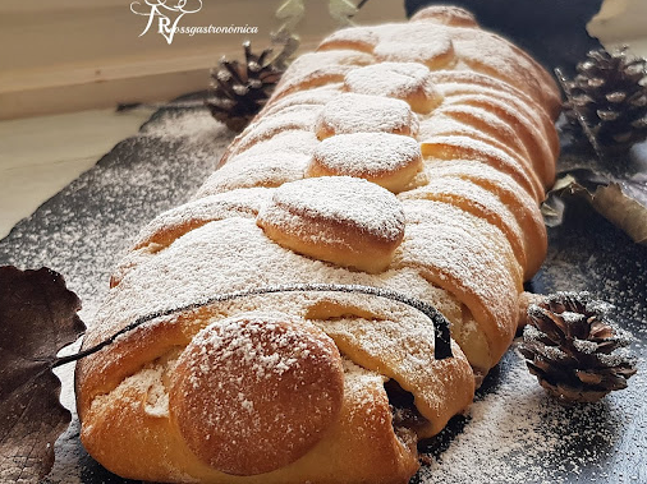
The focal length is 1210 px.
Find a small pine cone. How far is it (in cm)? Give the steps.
Position in the image: (576, 347)
Opposite edges: (531, 305), (622, 388)
Apparent span = √((622 - 531)² + (388 - 305)²) = 123 px
True span ≈ 4.0 cm
Depth = focal length × true span / apparent span = 1210 × 4.0 / 123 = 39.3 cm
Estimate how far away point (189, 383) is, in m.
0.336
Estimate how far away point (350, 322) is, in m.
0.356
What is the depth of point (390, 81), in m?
0.471
